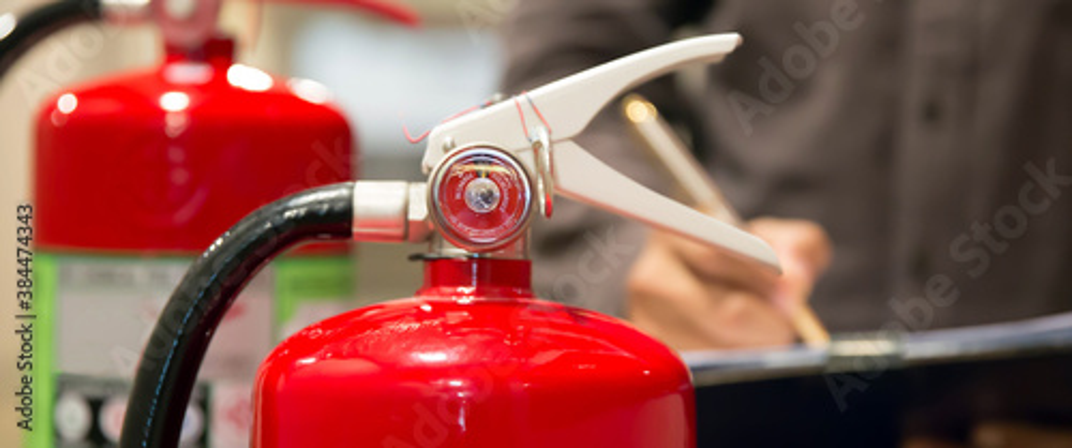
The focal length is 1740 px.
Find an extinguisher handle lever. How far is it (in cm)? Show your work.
Location: (582, 170)
Opposite edges: (436, 127), (770, 247)
Apparent span = √((770 − 436)² + (247 − 127)²) = 355 px
Actual span ≈ 12.5 cm
Distance = focal length × actual span ÷ apparent span = 1740 × 12.5 ÷ 355 = 61.3 cm
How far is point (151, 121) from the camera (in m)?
0.716
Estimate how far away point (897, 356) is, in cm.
85.0
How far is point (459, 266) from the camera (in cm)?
60.9
